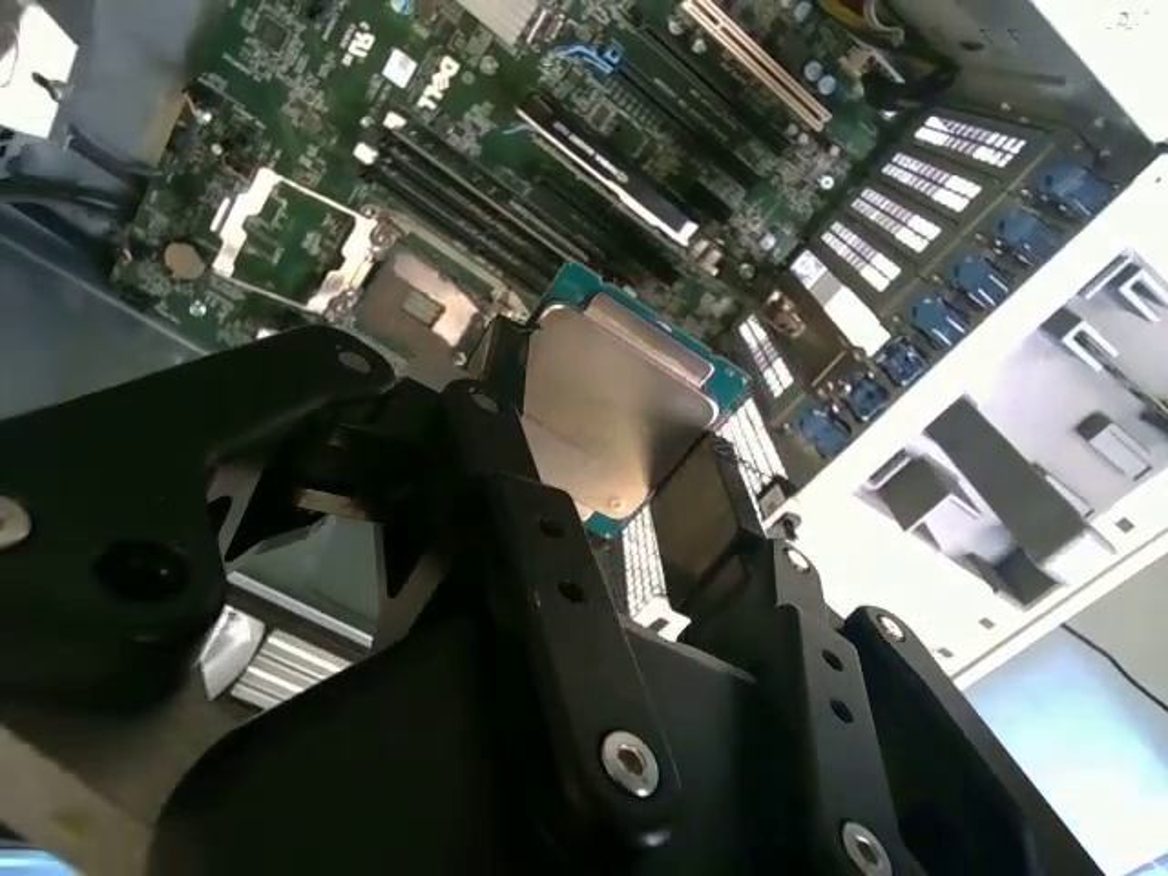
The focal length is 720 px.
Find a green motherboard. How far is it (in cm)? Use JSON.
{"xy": [504, 141], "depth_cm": 35.3}
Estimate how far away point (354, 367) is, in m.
0.104
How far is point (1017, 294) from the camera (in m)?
0.239
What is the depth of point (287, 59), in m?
0.335
